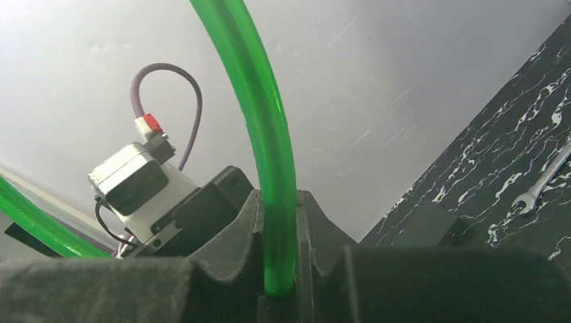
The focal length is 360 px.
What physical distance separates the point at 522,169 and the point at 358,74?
0.356 meters

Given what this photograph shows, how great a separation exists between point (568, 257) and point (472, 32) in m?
0.491

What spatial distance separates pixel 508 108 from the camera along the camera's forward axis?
2.144 feet

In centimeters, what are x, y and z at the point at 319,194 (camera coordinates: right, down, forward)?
(8.1, 7.9, 85.2)

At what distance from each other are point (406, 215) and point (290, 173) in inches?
26.60

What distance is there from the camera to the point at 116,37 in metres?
0.719

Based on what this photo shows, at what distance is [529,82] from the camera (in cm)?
64.5

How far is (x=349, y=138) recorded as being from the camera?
0.803m

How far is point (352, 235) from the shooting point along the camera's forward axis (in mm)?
881

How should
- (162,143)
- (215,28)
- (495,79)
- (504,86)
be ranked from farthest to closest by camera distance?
(495,79), (504,86), (162,143), (215,28)

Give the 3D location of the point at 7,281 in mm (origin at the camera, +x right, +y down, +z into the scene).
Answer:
(-28, 12, 36)

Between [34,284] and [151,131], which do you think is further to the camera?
[151,131]

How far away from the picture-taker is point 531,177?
0.524m

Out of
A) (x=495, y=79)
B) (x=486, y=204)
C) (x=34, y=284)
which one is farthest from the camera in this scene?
(x=495, y=79)

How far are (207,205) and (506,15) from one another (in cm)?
75.2

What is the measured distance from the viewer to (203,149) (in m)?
0.808

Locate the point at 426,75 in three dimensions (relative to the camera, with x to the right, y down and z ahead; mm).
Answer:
(302, -184, 753)

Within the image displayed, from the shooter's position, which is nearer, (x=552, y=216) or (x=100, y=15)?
(x=552, y=216)

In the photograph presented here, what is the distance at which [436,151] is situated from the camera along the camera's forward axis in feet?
2.673

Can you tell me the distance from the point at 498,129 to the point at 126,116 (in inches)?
29.64

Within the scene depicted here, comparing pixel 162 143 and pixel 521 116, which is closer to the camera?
pixel 162 143

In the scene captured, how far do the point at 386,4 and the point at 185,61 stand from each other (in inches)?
16.82

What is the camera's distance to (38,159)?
0.813 meters
